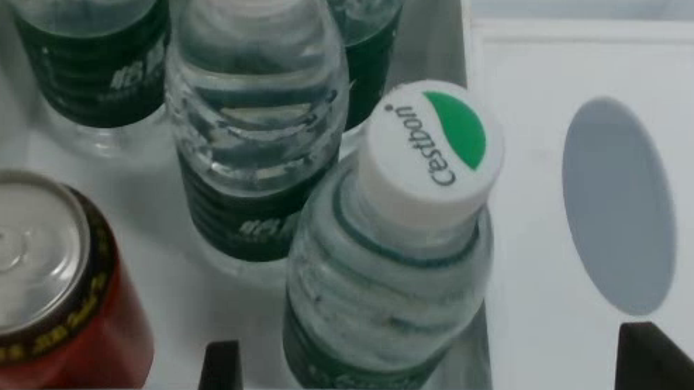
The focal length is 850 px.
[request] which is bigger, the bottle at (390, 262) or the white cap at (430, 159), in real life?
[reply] bottle
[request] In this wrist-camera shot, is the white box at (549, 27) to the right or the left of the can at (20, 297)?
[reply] right
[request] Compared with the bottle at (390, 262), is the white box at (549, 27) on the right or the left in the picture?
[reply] right
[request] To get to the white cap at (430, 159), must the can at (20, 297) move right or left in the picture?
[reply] right
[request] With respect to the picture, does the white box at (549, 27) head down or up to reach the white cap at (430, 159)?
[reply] down
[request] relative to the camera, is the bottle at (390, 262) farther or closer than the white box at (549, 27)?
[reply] closer
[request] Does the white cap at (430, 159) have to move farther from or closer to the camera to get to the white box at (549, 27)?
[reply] farther
